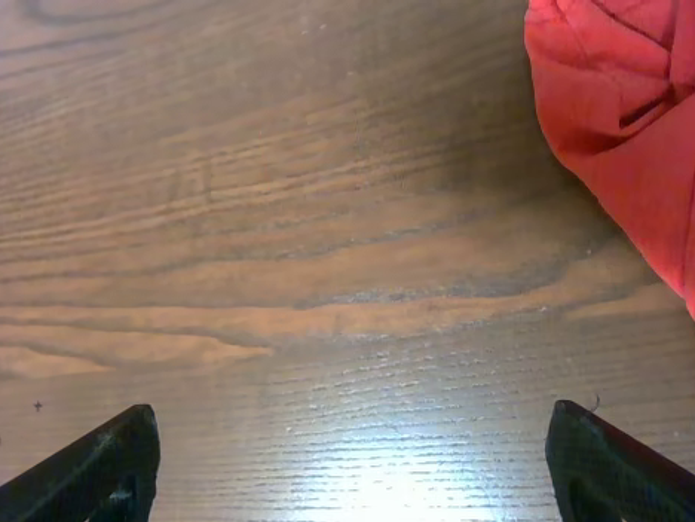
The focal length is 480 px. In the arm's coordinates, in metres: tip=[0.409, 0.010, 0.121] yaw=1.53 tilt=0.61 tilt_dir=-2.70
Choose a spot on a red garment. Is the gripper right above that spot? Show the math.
Red garment: at (645, 79)
Spot straight below the gripper: (439, 372)
Offset right in the image ≈ 0.085 m
Offset up in the image ≈ 0.120 m
Image right, in the arm's axes = (cos(yaw), sin(yaw)) = (cos(1.53), sin(1.53)) = (0.041, 0.999)
Image up, in the arm's axes = (-sin(yaw), cos(yaw)) = (-0.999, 0.041)
Move = offset right · image right + offset up · image up = 0.085 · (0.041, 0.999) + 0.120 · (-0.999, 0.041) = (-0.116, 0.090) m
New position = tip + move = (0.409, 0.010) + (-0.116, 0.090) = (0.293, 0.100) m
Length of the move = √((-0.116)² + 0.090²) = 0.147 m
Lined up (within 0.02 m)? 0.147 ≥ 0.02, so no
